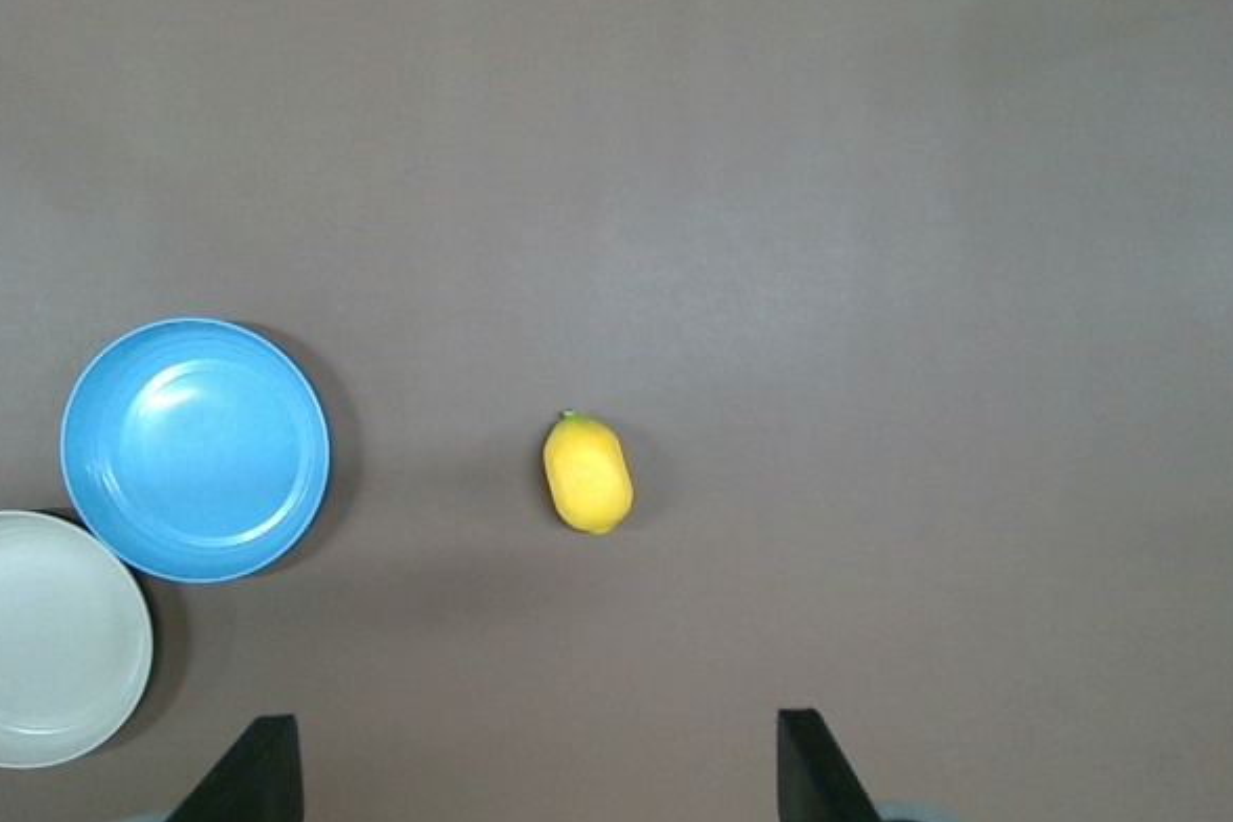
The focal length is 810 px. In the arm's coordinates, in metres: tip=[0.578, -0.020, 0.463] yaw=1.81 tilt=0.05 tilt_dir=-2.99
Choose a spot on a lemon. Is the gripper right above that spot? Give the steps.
Lemon: pixel (581, 453)
Spot straight below the gripper: (571, 473)
Offset right in the image ≈ 0.007 m
Offset up in the image ≈ 0.014 m
Image right, in the arm's axes = (cos(yaw), sin(yaw)) = (cos(1.81), sin(1.81)) = (-0.237, 0.972)
Image up, in the arm's axes = (-sin(yaw), cos(yaw)) = (-0.972, -0.237)
Move = offset right × image right + offset up × image up = 0.007 × (-0.237, 0.972) + 0.014 × (-0.972, -0.237) = (-0.015, 0.003) m
Goal = tip + move = (0.578, -0.020) + (-0.015, 0.003) = (0.563, -0.017) m
Distance to move = √((-0.015)² + 0.003²) = 0.015 m
Lined up (within 0.02 m)? 0.015 < 0.02, so yes
